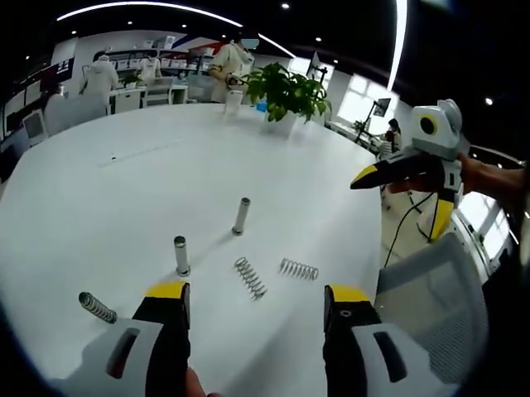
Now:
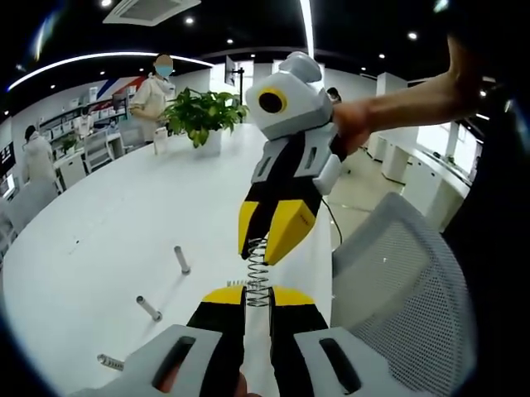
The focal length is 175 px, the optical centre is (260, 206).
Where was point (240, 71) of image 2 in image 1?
[323, 70]
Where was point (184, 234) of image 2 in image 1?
[243, 193]
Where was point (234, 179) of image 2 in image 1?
[301, 164]
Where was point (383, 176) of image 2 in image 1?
[417, 226]
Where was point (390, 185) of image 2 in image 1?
[421, 237]
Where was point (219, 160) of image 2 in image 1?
[286, 142]
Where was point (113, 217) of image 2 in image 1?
[163, 150]
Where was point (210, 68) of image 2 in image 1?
[291, 58]
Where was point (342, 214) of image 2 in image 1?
hidden
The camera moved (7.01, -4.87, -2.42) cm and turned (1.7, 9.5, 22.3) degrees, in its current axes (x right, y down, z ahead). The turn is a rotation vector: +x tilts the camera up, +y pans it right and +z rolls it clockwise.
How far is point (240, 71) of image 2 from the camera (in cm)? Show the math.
Same point in image 1: (323, 70)
Lens distortion: too large to triangulate
Estimated depth ≈ 163.6 cm
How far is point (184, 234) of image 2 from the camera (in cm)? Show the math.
Same point in image 1: (243, 193)
Lens distortion: too large to triangulate
Estimated depth ≈ 34.0 cm
